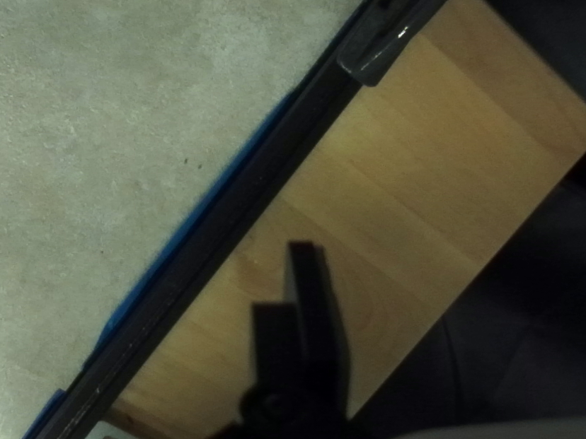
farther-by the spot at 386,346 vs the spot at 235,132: 0.070 m
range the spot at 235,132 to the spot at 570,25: 0.166 m
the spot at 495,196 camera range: 0.426 m
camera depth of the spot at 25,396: 0.383 m
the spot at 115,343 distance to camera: 0.373 m
